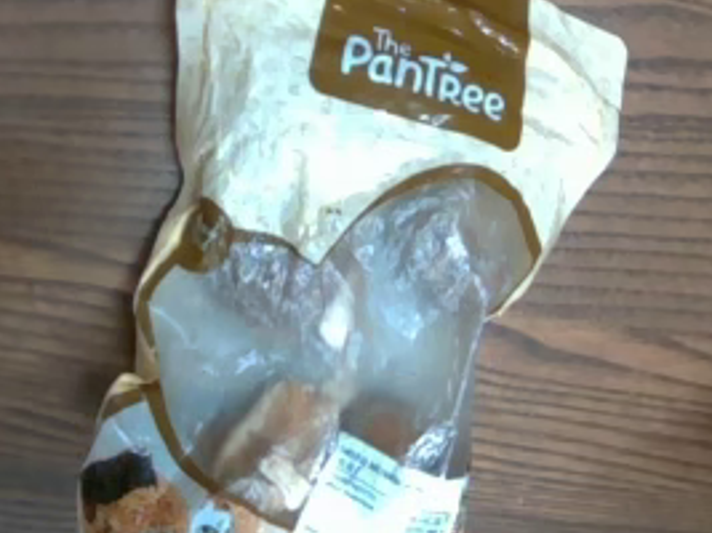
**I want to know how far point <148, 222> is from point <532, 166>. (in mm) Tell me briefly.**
roughly 125 mm

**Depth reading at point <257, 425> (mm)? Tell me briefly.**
Close to 275 mm.

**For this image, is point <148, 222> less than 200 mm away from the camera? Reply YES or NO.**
NO.

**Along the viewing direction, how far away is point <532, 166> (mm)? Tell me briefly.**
Roughly 274 mm.

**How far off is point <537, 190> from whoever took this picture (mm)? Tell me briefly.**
About 278 mm from the camera.

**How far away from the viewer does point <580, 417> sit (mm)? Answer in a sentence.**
That's 321 mm.

